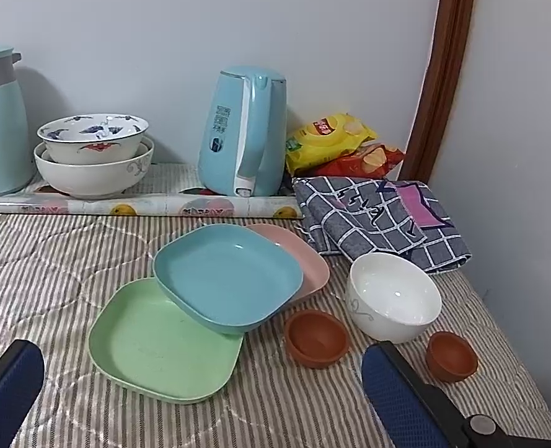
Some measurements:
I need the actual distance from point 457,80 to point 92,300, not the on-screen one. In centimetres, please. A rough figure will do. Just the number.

80

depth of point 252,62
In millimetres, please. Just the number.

657

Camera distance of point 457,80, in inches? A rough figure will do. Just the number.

28

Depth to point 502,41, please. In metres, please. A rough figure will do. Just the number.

0.58

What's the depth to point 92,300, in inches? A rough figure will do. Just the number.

15

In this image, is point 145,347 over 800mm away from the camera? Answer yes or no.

No

